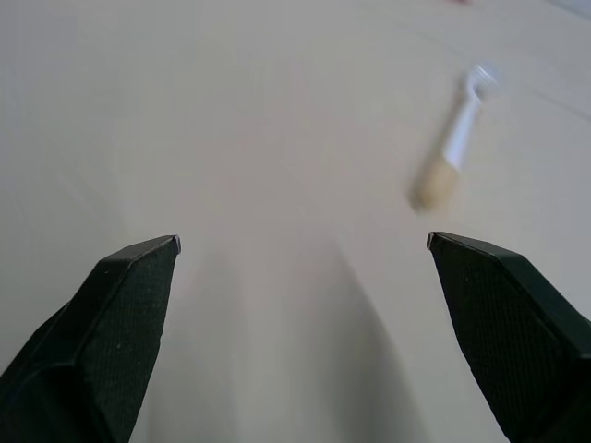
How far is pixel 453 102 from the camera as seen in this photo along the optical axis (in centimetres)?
22.2

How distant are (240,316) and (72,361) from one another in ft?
0.245

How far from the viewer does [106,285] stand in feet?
0.216

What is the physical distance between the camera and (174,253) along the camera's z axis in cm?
10.1

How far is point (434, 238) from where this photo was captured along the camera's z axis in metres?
0.103

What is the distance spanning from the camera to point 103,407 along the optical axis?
0.197 feet

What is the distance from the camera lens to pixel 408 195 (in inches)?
6.82

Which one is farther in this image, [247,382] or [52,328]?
[247,382]

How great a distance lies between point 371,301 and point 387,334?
0.013m

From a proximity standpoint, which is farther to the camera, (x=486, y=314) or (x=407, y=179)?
(x=407, y=179)

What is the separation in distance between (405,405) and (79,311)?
10.0cm

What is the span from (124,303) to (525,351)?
7.3 cm

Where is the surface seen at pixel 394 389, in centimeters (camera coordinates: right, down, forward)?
(3.4, 5.5, 11.8)

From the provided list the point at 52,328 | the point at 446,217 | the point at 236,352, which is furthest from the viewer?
the point at 446,217

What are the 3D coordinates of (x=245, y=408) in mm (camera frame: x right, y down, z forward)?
(-14, 57, 110)

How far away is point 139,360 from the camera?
7.4 cm

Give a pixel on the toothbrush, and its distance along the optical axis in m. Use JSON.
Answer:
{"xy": [451, 153], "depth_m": 0.190}

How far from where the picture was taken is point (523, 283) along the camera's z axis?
0.066 metres
